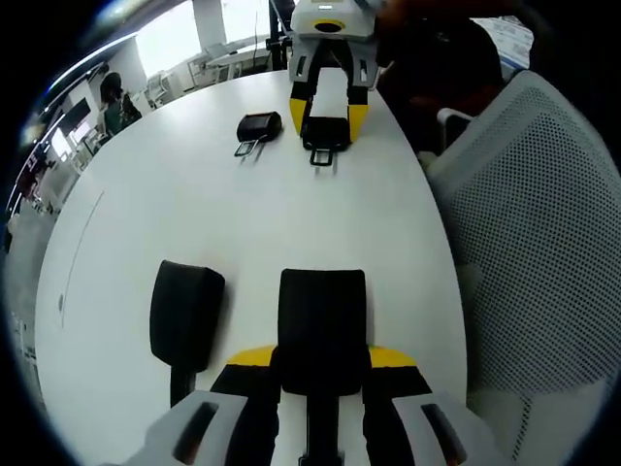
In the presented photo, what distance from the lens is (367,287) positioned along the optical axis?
0.142 meters

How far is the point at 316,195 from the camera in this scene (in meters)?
0.181

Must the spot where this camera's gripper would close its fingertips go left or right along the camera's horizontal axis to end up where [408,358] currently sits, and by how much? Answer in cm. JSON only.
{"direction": "right", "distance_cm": 3.8}

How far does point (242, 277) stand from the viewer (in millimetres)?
148

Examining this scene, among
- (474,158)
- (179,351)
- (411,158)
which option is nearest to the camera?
(179,351)

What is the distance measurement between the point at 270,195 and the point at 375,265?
113 mm

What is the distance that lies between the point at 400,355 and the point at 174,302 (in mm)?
139

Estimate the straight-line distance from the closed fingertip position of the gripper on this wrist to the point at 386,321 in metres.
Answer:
0.045

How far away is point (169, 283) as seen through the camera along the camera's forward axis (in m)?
0.113

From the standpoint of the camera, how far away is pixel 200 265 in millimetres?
153

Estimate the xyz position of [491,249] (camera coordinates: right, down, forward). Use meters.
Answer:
(0.152, 0.001, 0.136)

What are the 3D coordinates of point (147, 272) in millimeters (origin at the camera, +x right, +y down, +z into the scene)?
(-173, 23, 150)

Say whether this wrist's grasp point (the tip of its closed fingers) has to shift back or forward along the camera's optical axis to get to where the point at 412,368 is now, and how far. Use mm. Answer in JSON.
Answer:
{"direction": "back", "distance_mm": 42}

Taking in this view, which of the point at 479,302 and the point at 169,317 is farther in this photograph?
the point at 479,302

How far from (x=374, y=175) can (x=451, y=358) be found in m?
0.179

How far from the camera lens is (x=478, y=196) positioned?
0.486 ft

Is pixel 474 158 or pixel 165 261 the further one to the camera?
pixel 474 158

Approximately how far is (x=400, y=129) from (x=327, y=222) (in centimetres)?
19.3

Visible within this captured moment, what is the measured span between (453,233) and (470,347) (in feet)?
0.373

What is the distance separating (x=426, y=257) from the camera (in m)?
0.150

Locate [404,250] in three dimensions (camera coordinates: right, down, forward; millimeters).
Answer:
(66, 2, 154)

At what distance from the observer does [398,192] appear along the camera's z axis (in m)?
0.181

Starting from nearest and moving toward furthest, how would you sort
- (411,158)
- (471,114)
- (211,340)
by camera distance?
(211,340), (411,158), (471,114)

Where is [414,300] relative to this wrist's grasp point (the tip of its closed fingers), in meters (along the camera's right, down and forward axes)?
(0.065, -0.021, 0.020)

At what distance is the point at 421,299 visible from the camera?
13.6cm
